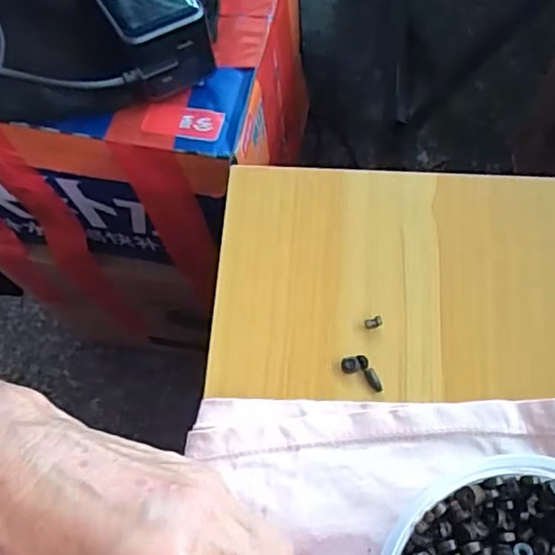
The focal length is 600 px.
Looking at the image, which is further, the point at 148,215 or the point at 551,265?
the point at 148,215

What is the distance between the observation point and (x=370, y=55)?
104.5cm

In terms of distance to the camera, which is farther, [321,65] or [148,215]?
[321,65]

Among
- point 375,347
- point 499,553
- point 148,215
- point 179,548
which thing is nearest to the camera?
point 179,548

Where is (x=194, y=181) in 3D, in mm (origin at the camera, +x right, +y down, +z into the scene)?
(-56, -65, 434)

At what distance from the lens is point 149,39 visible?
1.241 feet

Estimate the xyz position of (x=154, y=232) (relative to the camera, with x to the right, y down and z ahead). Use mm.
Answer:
(-105, -37, 539)

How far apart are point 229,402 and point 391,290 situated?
0.10m

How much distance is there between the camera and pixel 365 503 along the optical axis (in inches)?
9.92

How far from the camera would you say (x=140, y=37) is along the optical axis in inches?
14.81

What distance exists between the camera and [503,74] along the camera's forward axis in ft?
3.25

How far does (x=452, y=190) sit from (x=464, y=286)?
0.06m

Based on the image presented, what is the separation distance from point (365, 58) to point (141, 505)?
979 mm

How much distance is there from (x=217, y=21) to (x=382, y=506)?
1.122ft

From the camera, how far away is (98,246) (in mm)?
585

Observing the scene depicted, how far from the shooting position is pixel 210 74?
0.42 meters

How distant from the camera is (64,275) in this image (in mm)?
623

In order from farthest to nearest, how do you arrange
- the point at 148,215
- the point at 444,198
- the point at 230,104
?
the point at 148,215
the point at 230,104
the point at 444,198

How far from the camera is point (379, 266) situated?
0.990 ft

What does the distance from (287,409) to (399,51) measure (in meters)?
0.88

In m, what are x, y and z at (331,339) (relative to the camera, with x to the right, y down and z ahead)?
(0.027, 0.031, 0.292)

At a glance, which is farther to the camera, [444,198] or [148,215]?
[148,215]

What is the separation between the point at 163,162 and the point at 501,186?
0.22 m
